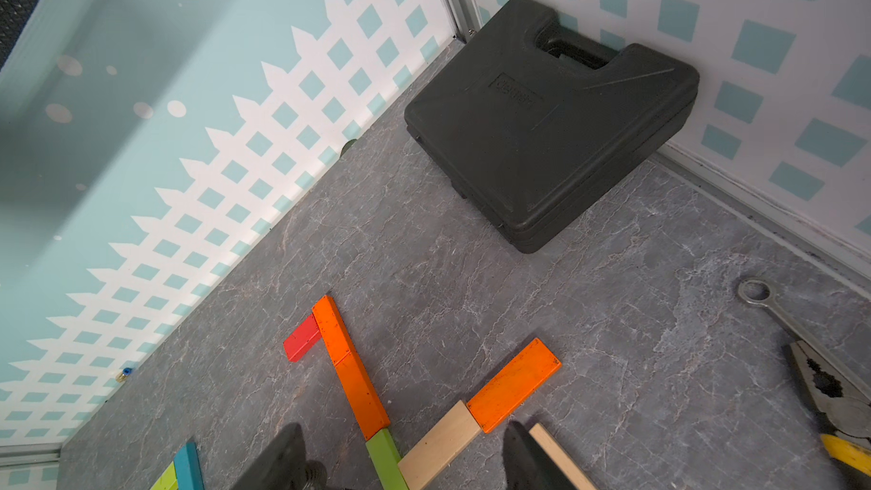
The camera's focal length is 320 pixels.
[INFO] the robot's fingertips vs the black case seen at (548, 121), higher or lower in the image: lower
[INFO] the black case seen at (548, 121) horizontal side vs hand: right
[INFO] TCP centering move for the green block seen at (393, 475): left by 1 centimeter; down by 23 centimeters
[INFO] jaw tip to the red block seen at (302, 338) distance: 37 centimeters
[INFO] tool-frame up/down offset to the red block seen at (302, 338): down by 19 centimeters
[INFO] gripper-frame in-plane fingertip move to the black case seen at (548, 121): right by 13 centimeters; up by 7 centimeters
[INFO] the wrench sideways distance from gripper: right by 26 centimeters
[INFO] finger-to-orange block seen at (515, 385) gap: 22 centimeters
